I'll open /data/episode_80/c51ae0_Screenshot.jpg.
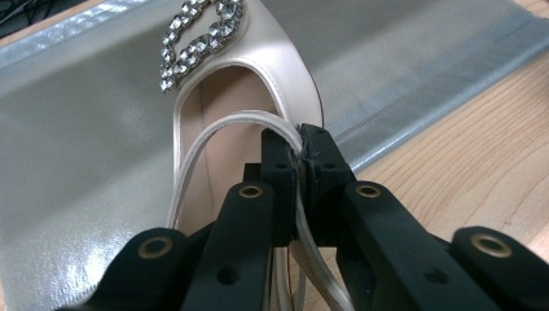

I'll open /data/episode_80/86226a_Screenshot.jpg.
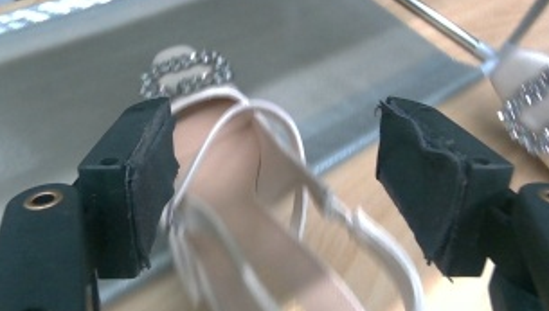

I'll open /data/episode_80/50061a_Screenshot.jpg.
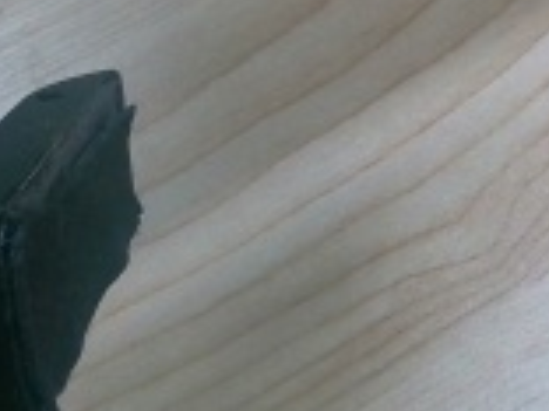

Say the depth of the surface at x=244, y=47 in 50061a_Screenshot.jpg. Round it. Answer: 16 cm
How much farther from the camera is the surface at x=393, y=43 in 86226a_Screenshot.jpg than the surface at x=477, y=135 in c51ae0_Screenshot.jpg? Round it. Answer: 16 cm
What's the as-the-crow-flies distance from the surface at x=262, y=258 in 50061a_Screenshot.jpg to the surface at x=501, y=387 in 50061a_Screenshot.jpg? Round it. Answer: 5 cm
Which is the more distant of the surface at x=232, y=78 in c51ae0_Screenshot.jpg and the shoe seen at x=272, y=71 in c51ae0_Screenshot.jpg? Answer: the surface at x=232, y=78 in c51ae0_Screenshot.jpg
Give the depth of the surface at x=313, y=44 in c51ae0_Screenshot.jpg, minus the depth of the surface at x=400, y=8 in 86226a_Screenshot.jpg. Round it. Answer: -15 cm
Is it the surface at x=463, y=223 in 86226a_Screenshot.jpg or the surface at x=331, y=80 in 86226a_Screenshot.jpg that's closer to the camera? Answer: the surface at x=463, y=223 in 86226a_Screenshot.jpg
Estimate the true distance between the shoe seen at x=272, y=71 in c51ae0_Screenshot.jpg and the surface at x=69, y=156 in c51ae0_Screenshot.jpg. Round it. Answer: 17 cm
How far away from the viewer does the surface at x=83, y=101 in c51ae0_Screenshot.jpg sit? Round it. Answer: 22 cm
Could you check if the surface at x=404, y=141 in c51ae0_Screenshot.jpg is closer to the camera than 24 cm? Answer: yes
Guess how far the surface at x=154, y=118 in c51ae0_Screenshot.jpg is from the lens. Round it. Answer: 21 cm
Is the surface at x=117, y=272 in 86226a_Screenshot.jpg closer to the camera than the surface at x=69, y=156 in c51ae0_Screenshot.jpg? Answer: yes
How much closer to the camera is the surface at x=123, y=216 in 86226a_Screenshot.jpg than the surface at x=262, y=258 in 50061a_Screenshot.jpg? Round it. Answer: 8 cm
